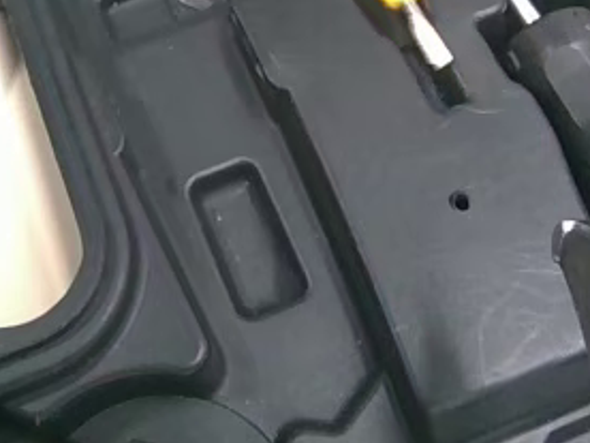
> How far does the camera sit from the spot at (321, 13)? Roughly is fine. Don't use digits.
One hundred sixty-three millimetres
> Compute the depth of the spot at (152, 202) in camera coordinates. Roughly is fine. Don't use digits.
One hundred fifty-three millimetres
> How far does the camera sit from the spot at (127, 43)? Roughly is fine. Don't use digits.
One hundred seventy-two millimetres
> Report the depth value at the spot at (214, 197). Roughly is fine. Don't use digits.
One hundred sixty-two millimetres
